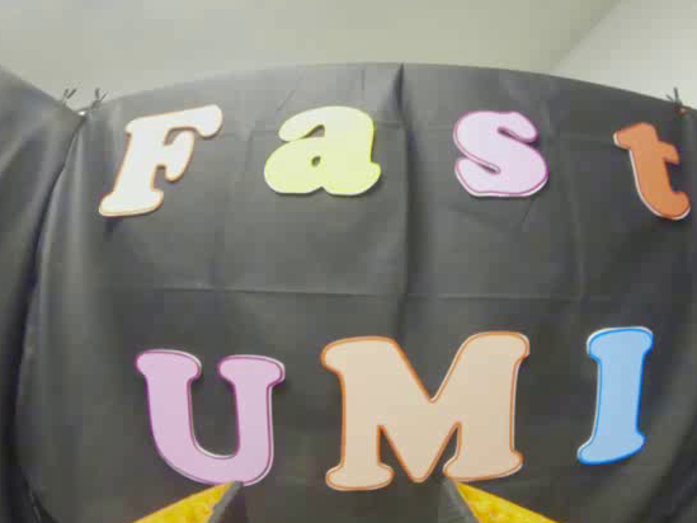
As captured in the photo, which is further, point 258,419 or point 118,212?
point 118,212

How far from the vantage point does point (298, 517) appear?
602 mm

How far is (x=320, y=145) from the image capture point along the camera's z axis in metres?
0.798

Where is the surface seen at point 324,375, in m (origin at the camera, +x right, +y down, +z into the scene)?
(-0.041, 0.216, 0.668)

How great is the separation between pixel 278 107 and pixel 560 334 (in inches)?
30.16

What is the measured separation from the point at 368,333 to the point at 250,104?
61.5 cm

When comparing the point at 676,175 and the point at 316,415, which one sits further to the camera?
the point at 676,175

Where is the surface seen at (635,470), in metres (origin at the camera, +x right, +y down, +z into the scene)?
(0.593, 0.460, 0.592)

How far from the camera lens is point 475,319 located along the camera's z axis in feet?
2.243

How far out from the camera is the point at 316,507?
0.607m

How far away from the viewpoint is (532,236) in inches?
28.50

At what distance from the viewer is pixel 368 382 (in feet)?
2.152

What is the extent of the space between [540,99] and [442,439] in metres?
0.851

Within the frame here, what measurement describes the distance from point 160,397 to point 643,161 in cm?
118.1

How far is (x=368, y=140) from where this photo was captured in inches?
31.28

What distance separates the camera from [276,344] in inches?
27.05

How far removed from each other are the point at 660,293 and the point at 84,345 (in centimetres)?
119.1

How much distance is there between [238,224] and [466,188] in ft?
1.423

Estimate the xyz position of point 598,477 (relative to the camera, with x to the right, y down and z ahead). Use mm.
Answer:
(495, 463, 596)

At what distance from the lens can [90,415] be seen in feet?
2.187
